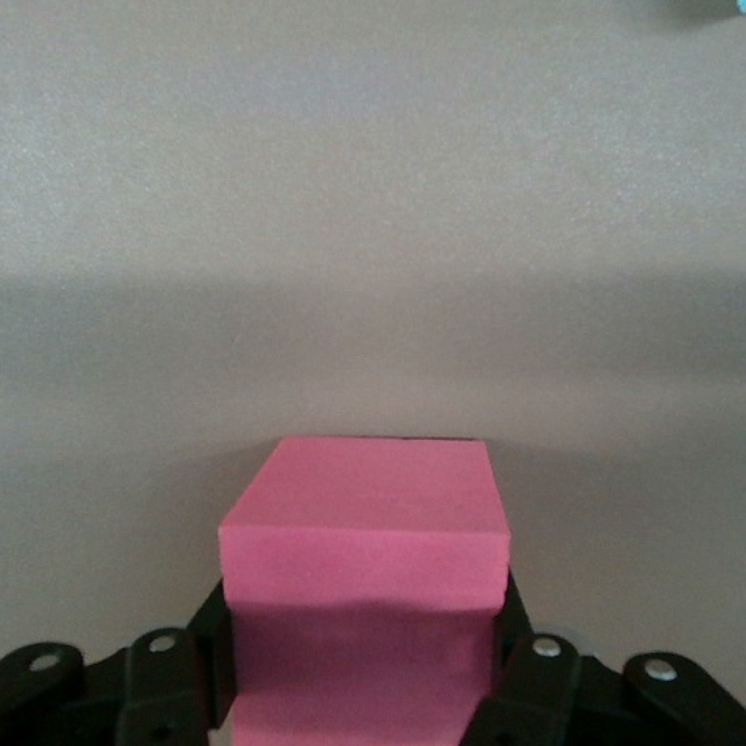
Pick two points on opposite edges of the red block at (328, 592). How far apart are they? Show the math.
True span ≈ 5.6 cm
Edges: (226, 592), (504, 592)
Span in pixels = 504 - 226 = 278 px
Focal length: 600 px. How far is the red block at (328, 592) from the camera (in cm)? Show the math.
Depth = focal length * true span / span in pixels = 600 * 5.6 / 278 = 12.1 cm
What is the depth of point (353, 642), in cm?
12.3
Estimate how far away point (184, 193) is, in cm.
15.8
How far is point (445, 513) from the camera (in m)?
0.126
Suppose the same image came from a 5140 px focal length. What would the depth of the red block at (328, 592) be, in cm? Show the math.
Depth = focal length * true span / span in pixels = 5140 * 5.6 / 278 = 103.5 cm
